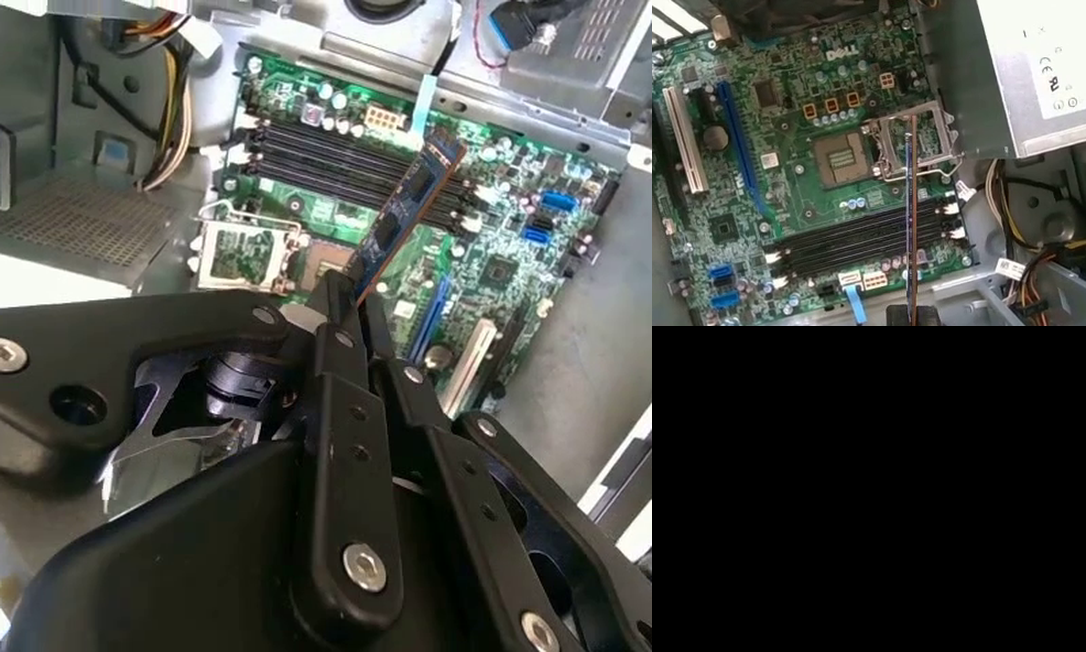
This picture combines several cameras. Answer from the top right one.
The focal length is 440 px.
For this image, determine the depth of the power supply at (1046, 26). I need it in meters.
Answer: It's 0.221 m away.
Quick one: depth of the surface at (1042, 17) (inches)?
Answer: Around 8.7 in.
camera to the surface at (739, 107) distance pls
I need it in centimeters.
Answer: Roughly 36.4 cm.
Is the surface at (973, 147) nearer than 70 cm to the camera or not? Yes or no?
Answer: Yes
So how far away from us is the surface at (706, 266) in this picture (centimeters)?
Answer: 36.5 cm.
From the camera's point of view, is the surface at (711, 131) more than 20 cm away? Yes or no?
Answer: Yes
